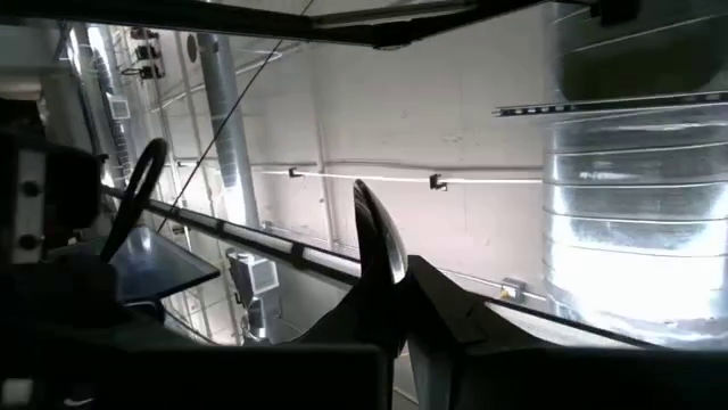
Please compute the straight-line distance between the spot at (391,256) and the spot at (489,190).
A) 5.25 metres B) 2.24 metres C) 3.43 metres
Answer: B
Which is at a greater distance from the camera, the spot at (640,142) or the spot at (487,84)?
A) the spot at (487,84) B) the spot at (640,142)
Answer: A
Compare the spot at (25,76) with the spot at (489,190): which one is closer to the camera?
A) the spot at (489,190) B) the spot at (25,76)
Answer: A
